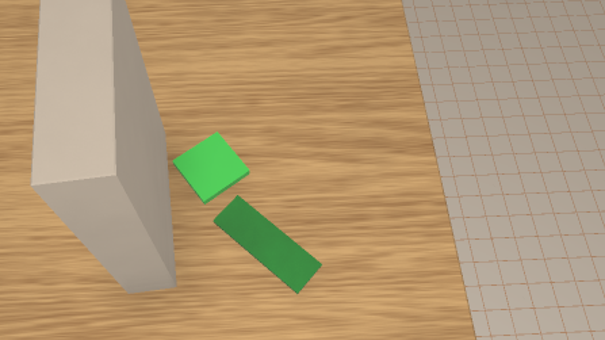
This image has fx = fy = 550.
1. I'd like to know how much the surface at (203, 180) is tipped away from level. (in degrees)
0 deg
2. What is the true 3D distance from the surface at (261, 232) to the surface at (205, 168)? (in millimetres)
75 mm
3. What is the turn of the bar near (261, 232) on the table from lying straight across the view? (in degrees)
39 deg
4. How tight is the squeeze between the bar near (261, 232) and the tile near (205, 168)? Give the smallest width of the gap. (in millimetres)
11 mm
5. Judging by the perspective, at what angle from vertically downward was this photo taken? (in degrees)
26 deg
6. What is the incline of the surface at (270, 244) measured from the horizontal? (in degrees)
0 deg
